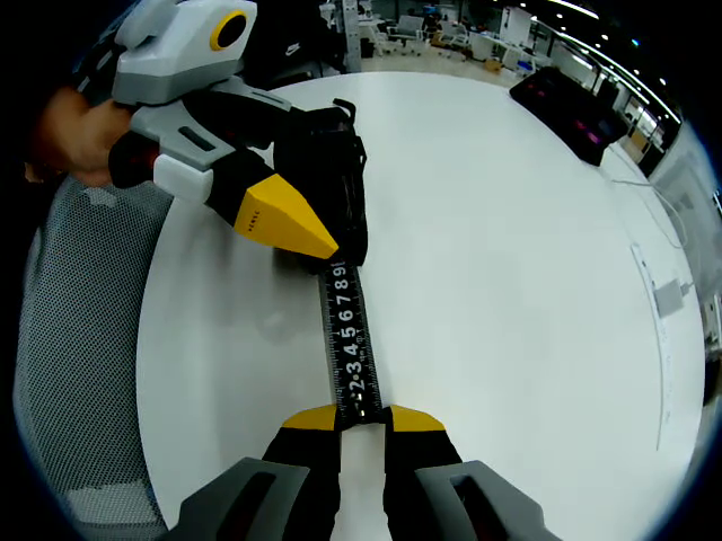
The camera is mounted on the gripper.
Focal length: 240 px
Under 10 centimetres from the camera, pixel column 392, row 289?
no
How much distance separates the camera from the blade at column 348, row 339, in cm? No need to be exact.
12 centimetres
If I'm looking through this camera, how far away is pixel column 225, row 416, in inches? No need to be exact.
5 inches
